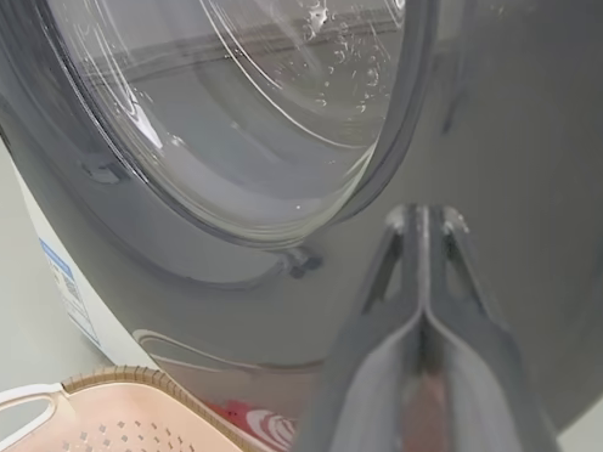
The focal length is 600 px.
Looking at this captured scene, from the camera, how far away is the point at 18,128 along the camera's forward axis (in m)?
0.394

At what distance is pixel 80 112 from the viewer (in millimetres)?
372

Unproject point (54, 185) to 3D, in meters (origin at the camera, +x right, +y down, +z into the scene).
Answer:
(-0.149, -0.025, 0.390)

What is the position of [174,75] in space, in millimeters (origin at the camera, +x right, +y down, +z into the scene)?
(-71, -86, 355)

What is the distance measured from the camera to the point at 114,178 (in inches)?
14.24

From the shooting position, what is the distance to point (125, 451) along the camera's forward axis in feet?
1.454

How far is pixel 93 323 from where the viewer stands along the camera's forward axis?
576 mm

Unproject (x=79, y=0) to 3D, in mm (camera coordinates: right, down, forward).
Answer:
(-125, -129, 361)

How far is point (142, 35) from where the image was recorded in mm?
360

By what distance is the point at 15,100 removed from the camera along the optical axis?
1.268ft

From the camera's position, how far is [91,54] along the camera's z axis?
1.200 feet

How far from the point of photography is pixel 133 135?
1.172ft
